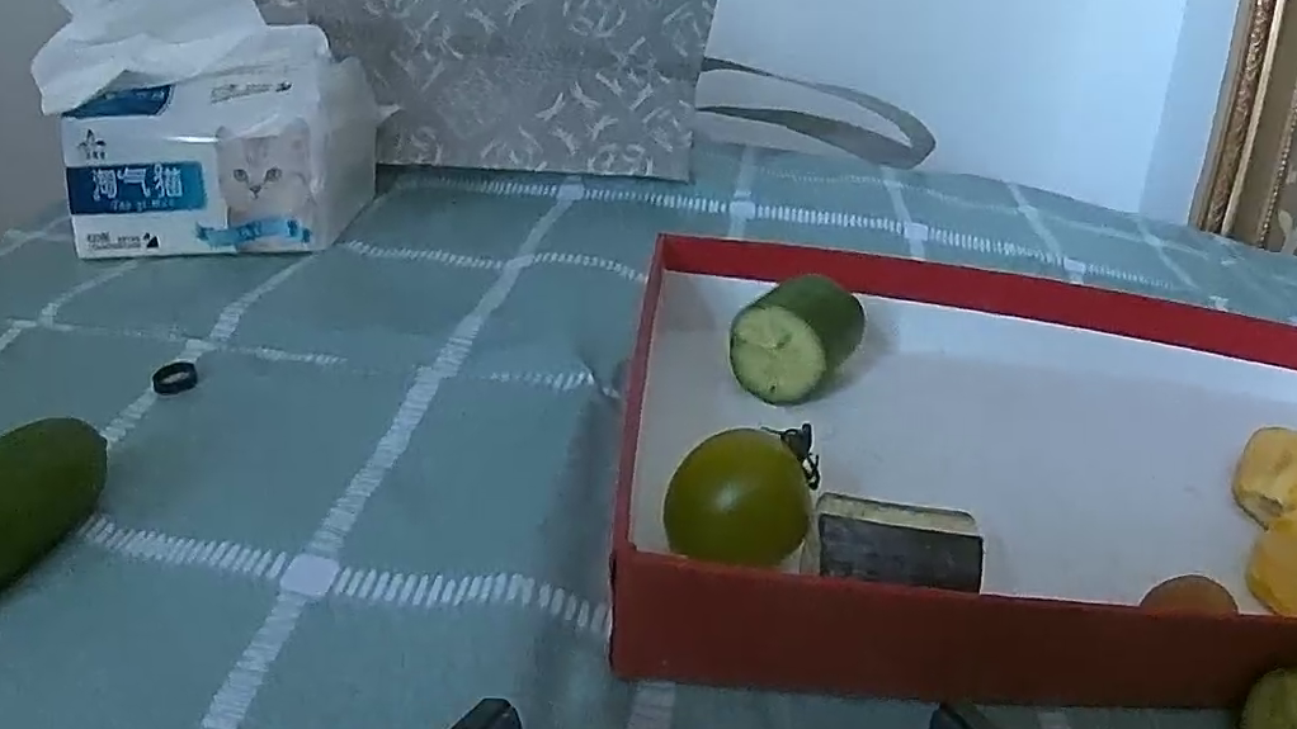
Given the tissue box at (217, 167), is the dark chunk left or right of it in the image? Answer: right
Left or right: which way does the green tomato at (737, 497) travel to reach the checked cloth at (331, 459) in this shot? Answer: left
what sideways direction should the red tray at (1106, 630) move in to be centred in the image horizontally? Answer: left
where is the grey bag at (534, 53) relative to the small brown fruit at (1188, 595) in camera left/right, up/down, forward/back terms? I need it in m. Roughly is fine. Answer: 0.21 metres to the left, 0.26 metres up and 0.25 metres forward
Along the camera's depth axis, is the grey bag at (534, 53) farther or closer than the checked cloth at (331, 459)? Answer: farther
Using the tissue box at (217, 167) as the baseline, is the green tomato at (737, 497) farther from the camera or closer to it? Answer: closer
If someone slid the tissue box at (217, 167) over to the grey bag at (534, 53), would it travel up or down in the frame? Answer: up
